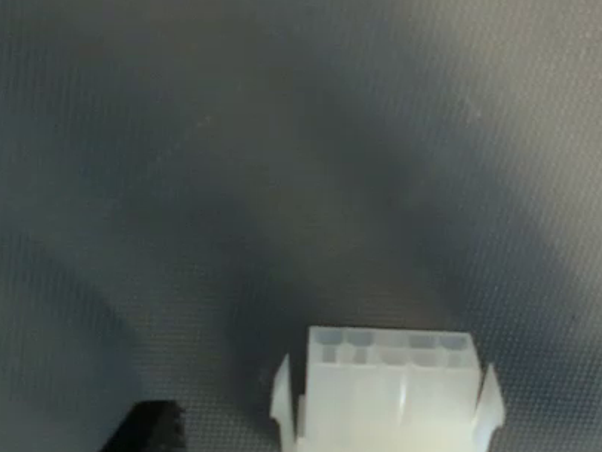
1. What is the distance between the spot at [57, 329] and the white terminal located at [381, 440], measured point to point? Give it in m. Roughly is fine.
~0.05 meters
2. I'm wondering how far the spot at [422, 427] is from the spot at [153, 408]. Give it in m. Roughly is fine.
~0.04 meters
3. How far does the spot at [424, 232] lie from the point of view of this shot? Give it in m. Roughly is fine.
~0.12 meters
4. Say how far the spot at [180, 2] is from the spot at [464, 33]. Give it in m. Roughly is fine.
~0.03 meters
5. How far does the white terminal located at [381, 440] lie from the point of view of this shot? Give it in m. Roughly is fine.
~0.12 meters
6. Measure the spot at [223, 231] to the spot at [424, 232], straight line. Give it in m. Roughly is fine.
~0.03 meters
